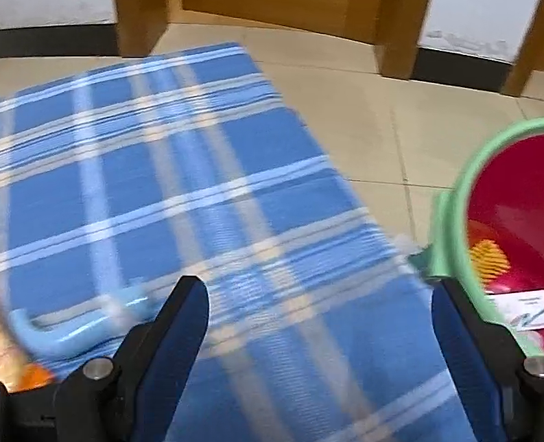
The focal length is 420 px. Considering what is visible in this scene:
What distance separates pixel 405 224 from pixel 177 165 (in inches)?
30.52

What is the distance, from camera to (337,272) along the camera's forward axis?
216 mm

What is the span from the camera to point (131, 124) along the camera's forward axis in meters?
0.282

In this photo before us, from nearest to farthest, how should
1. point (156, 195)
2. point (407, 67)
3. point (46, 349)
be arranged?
point (46, 349) → point (156, 195) → point (407, 67)

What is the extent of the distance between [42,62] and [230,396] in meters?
1.543

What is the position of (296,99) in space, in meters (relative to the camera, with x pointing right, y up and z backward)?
(0.067, 0.354, -1.200)

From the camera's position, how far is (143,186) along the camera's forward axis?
247 millimetres

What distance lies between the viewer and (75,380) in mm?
75

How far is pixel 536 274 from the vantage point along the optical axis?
44.8 centimetres

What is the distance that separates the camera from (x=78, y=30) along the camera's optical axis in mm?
1246

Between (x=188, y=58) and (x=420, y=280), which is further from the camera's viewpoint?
(x=188, y=58)

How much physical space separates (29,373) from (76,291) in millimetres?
55

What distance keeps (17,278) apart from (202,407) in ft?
0.404

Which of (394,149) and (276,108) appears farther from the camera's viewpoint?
(394,149)

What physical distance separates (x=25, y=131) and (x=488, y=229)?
45.2 cm

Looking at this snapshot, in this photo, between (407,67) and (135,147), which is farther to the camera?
(407,67)

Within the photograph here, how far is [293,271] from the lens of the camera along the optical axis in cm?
21.6

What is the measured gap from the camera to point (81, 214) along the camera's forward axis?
23.2 cm

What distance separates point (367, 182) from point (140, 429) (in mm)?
990

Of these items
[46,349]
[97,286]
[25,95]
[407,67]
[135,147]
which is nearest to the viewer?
[46,349]

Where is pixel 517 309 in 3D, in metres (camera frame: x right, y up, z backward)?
(0.293, -0.116, -0.443)

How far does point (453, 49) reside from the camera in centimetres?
119.8

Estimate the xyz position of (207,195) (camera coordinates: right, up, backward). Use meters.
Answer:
(-0.038, 0.014, -0.245)
